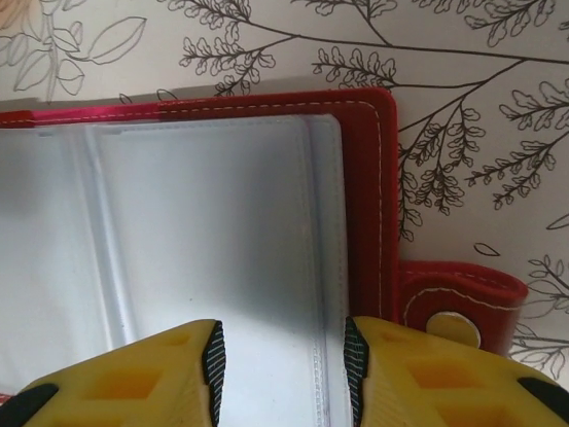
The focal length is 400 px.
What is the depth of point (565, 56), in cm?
7.9
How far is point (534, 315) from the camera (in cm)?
9.3
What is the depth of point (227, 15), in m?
0.10
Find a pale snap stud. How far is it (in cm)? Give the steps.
Location: (449, 327)
Endpoints: (429, 319), (480, 334)
Size in pixels = √((480 - 429)² + (334 - 319)²) = 53 px
True size ≈ 1.1 cm
Depth = focal length · true size / size in pixels = 400 · 1.1 / 53 = 8.3 cm
